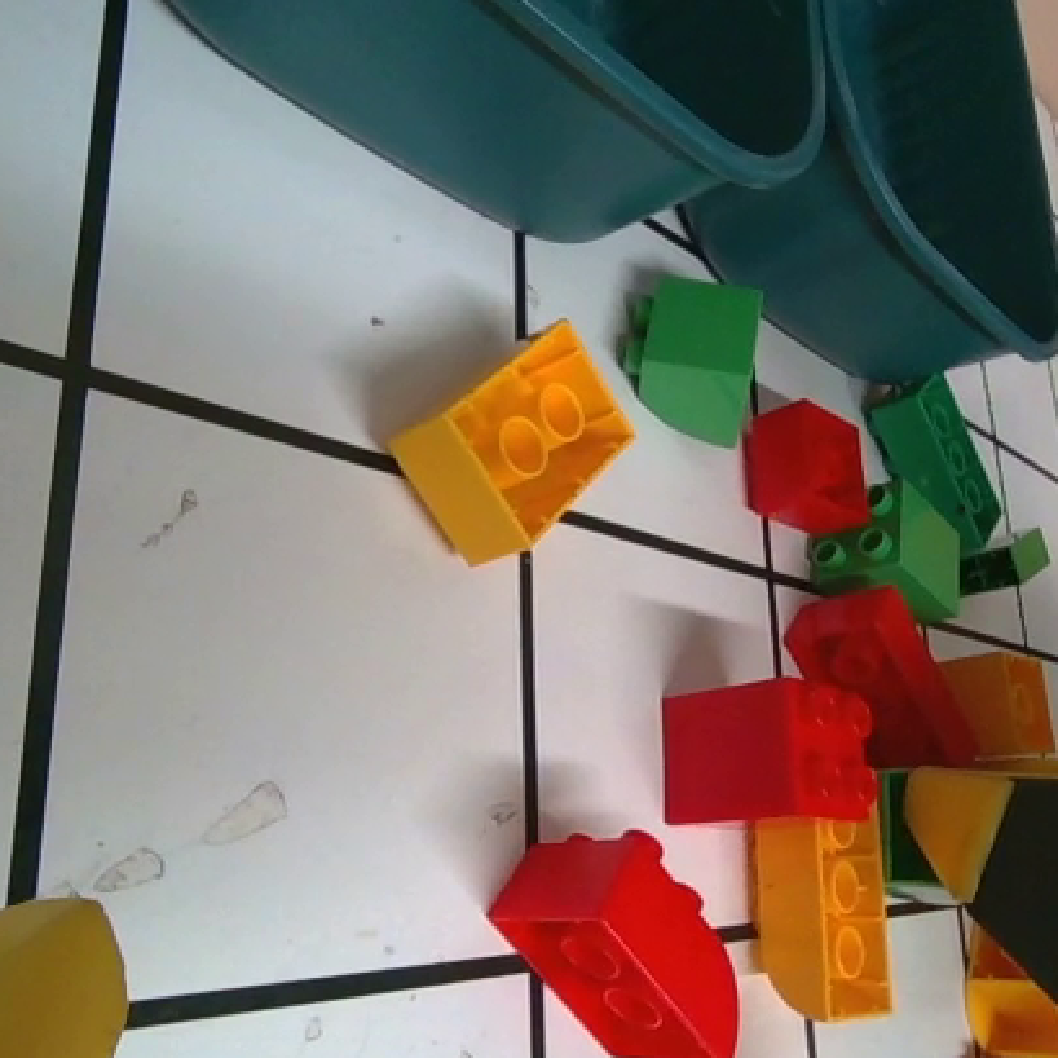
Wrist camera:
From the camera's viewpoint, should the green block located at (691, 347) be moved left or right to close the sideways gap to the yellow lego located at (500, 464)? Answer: left
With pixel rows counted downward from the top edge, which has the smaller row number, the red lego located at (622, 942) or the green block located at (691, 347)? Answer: the green block
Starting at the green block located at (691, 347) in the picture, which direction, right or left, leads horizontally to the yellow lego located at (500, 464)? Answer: left
